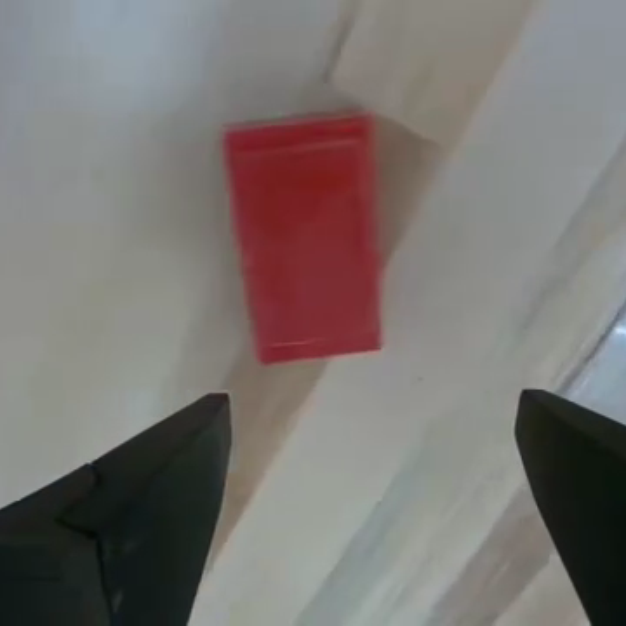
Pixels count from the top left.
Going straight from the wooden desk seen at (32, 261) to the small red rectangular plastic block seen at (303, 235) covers 75 mm.
